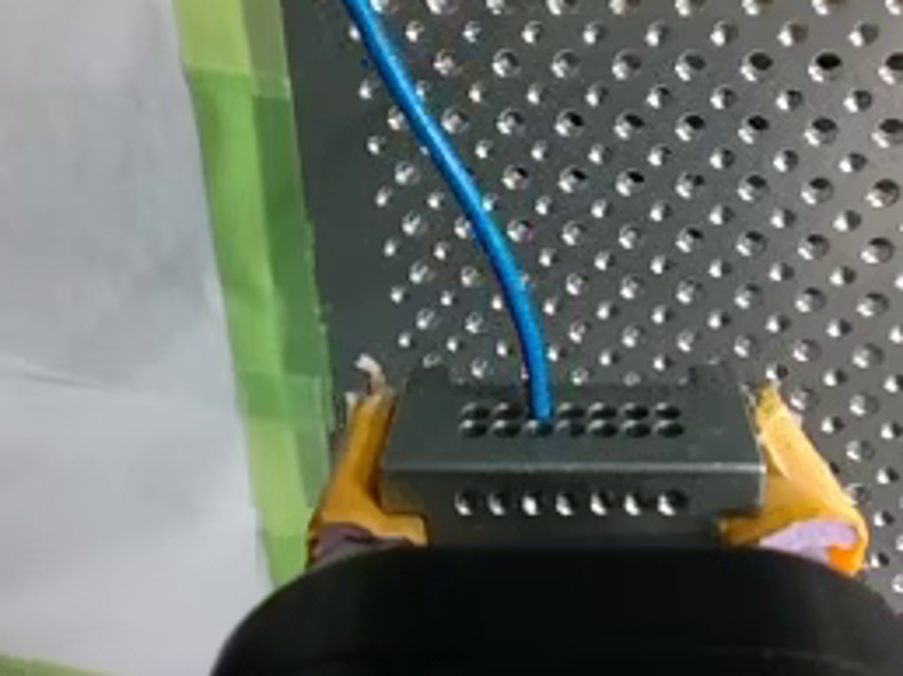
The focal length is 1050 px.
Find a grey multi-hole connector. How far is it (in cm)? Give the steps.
Position in the image: (617, 474)
Endpoints: (386, 455), (757, 455)
Apparent size = 757 − 386 = 371 px
Real size ≈ 4.0 cm
Distance from the camera = focal length × real size ÷ apparent size = 1050 × 4.0 ÷ 371 = 11.3 cm
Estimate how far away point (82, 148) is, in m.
0.41
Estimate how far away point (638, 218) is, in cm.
35.6
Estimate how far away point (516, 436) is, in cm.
11.8
